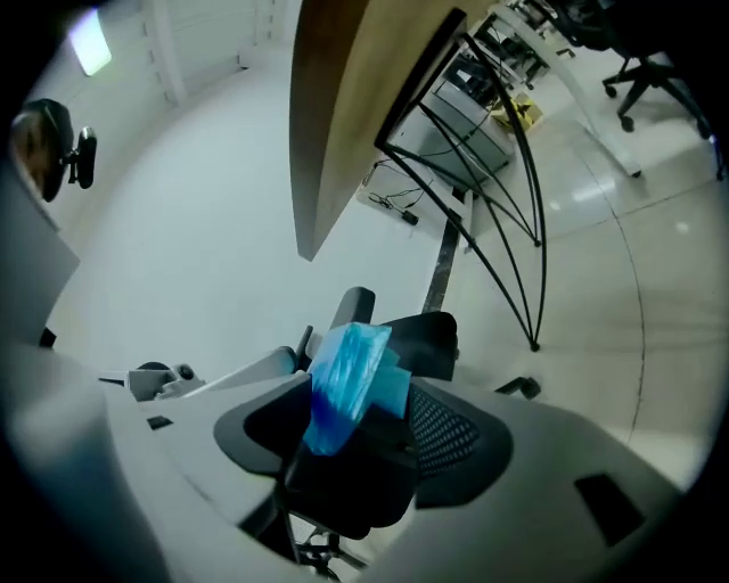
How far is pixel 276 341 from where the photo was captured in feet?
2.254

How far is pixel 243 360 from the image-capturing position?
2.069 feet

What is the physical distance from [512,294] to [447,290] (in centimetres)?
39.9

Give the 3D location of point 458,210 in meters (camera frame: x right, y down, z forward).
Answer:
(0.596, -0.495, 0.934)

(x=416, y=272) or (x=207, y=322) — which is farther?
(x=416, y=272)

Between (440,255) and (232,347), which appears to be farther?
(440,255)

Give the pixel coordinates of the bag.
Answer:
(342, 382)

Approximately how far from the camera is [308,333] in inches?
26.32

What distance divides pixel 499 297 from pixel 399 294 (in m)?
0.480

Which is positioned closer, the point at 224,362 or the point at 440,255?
the point at 224,362

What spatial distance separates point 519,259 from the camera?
56.3cm

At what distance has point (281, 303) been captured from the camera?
2.348 ft

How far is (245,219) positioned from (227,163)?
1.372 feet

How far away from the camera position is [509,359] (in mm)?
467

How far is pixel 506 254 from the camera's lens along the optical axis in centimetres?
64.6

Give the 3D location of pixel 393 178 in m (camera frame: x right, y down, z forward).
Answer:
(0.189, -0.684, 0.939)

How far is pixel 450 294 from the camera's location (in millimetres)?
902

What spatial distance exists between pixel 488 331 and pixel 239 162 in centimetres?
149.5
